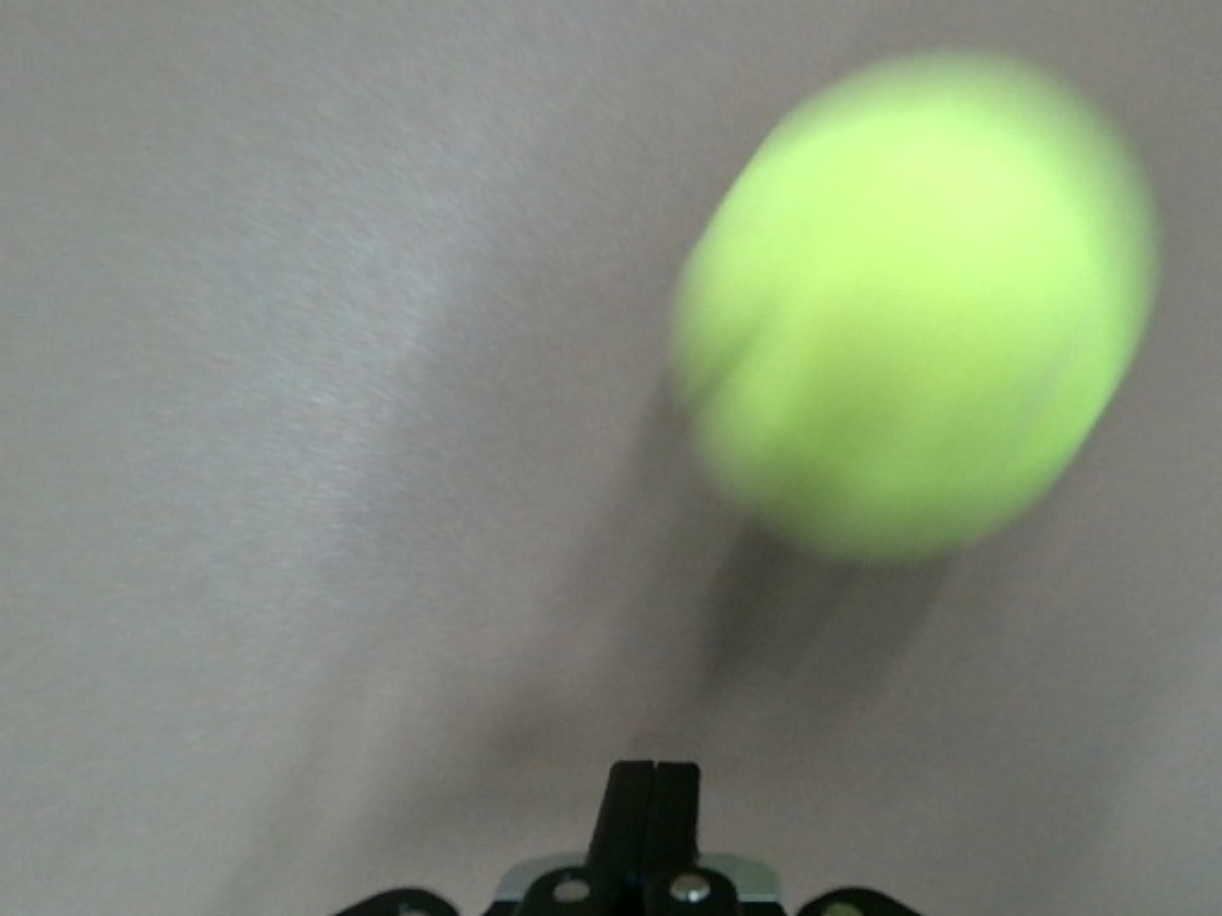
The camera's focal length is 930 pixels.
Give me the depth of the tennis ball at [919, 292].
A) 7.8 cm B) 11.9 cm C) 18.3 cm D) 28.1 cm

C) 18.3 cm

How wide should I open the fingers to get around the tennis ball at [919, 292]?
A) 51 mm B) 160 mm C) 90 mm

C) 90 mm

